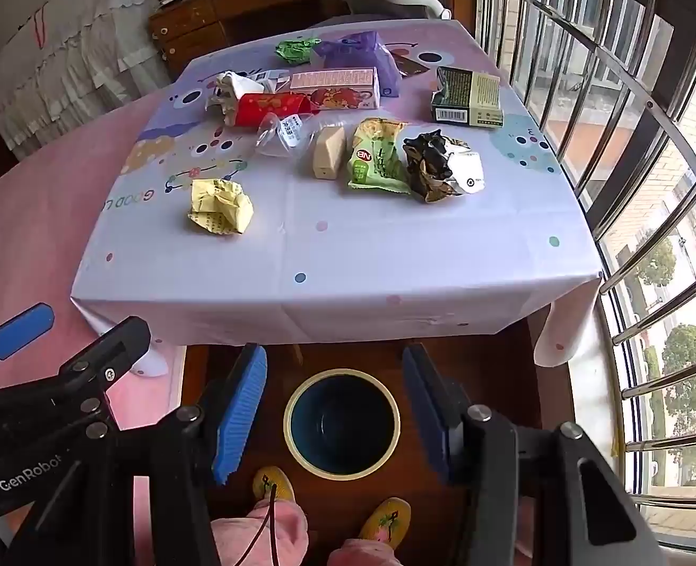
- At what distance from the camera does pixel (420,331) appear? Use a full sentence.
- From the look of it, pixel (420,331) is 38.7 centimetres from the camera.
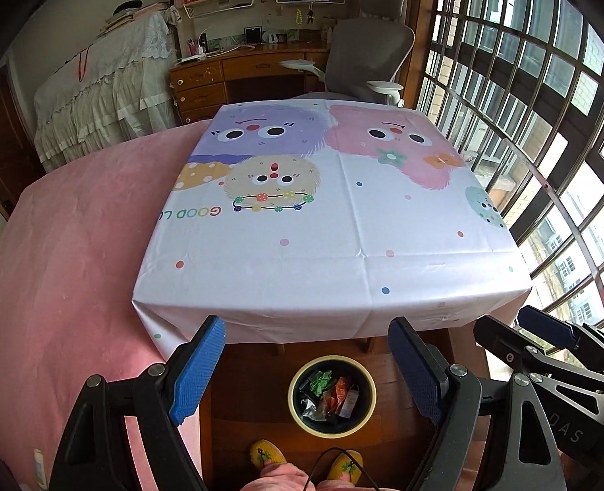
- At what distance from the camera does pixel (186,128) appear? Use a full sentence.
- From the look of it, pixel (186,128) is 88.2 centimetres from the camera.
